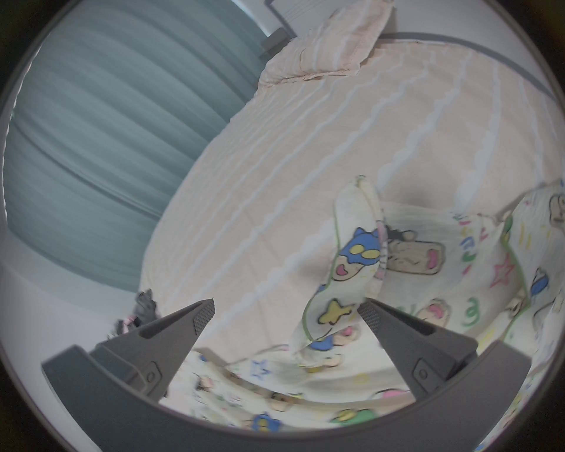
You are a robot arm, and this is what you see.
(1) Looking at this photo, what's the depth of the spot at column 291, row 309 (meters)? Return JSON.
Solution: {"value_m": 0.146}
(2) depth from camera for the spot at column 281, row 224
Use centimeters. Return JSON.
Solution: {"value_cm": 20.0}
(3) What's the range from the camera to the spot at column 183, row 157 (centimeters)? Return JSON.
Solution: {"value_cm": 101.7}
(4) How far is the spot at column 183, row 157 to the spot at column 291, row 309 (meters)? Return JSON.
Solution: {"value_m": 1.337}
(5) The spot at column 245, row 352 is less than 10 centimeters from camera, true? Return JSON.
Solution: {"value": false}
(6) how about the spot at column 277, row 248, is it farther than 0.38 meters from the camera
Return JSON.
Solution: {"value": false}
